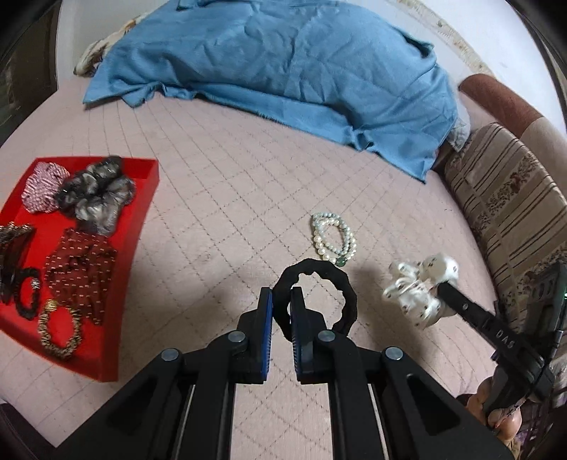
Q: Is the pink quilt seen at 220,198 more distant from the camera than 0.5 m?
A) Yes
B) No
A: B) No
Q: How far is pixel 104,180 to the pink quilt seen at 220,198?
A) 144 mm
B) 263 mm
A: A) 144 mm
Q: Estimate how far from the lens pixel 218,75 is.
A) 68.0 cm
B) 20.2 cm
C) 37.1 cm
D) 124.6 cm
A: C) 37.1 cm
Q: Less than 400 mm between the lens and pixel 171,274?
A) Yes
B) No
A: A) Yes
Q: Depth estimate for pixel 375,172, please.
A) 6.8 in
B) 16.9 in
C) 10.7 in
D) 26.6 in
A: B) 16.9 in
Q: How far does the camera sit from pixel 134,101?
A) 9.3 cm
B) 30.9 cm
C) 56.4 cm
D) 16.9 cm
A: B) 30.9 cm
